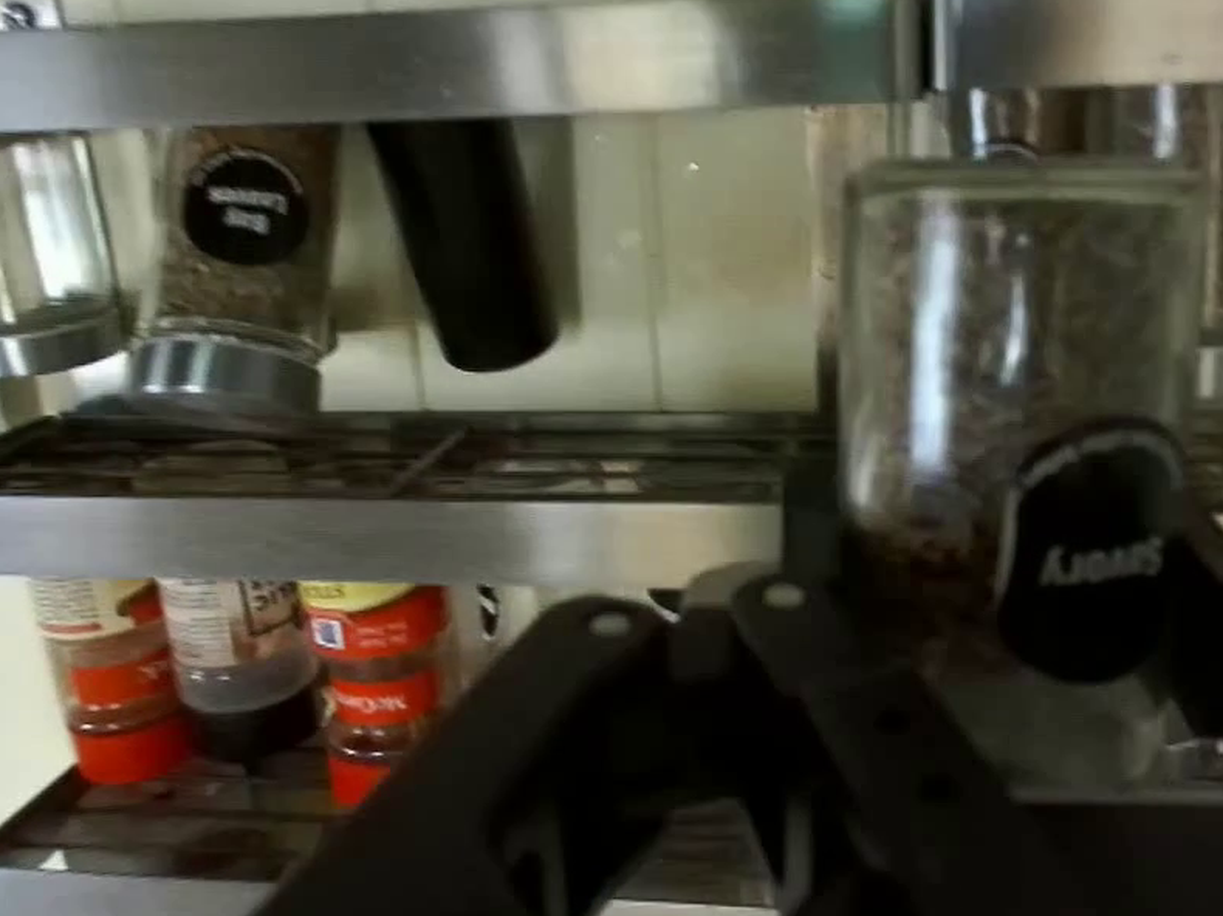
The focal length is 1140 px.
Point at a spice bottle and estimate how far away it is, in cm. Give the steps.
Position in the image: (98, 615)
Opposite edges: (56, 687), (169, 661)
Size in pixels = sqrt((169 - 56)^2 + (687 - 661)^2) = 116 px
Real size ≈ 3.9 cm
Distance = focal length * real size / size in pixels = 1140 * 3.9 / 116 = 38.3 cm
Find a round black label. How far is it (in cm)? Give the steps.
Position in the image: (242, 189)
Opposite edges: (246, 149), (246, 265)
Size in pixels = 265 - 149 = 116 px
Real size ≈ 3.0 cm
Distance = focal length * real size / size in pixels = 1140 * 3.0 / 116 = 29.5 cm
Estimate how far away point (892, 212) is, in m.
0.130
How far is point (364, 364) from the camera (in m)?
0.387
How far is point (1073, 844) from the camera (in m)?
0.090
